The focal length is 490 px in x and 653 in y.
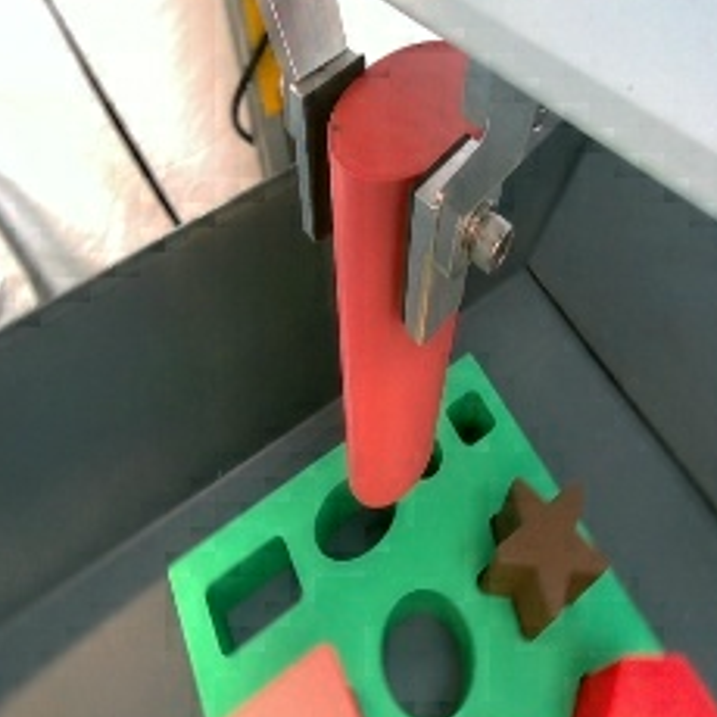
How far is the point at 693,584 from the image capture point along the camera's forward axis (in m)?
0.33

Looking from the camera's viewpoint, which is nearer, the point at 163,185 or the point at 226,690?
the point at 226,690

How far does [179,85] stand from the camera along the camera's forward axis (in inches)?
12.94

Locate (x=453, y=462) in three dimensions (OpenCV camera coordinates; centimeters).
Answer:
(6.2, 5.1, 31.9)

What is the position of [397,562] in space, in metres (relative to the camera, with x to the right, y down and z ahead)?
(0.023, 0.092, 0.294)

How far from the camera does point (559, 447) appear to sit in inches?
14.65

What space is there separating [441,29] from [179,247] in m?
0.24

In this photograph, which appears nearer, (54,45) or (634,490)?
(54,45)

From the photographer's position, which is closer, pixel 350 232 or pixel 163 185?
pixel 350 232

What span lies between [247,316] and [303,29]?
22.0 centimetres

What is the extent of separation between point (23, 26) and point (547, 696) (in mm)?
398

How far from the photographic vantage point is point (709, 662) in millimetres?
308

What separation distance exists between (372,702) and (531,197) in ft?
1.03

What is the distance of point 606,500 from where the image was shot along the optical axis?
35.4cm

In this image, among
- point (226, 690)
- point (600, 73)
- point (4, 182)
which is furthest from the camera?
point (4, 182)

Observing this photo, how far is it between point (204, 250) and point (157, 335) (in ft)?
0.17

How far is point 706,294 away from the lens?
1.139 feet

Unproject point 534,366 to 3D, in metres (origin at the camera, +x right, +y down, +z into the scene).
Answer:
(0.146, 0.005, 0.403)

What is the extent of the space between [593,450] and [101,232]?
386 millimetres

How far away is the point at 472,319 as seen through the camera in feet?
1.39

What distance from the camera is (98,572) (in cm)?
34.9

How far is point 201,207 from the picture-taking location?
38.6 centimetres

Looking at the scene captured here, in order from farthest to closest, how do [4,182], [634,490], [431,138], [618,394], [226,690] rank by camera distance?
[618,394] > [634,490] > [4,182] > [226,690] > [431,138]
